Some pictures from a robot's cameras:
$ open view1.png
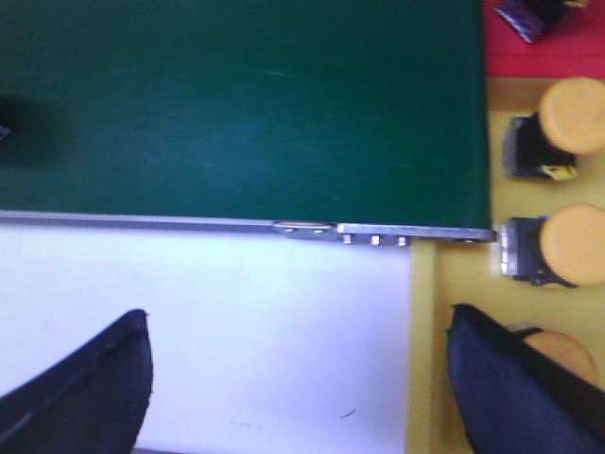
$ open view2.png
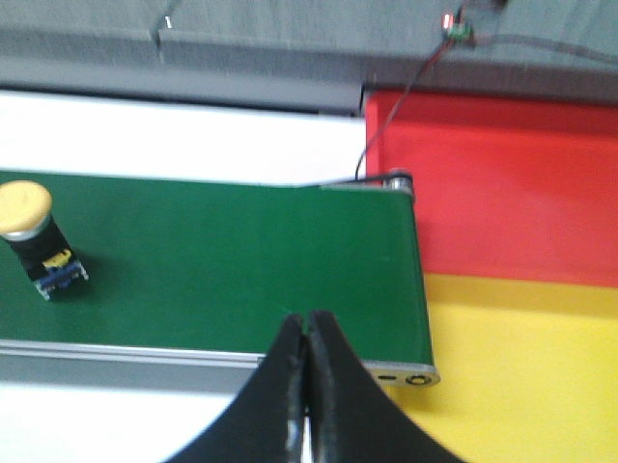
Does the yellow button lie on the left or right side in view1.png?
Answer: right
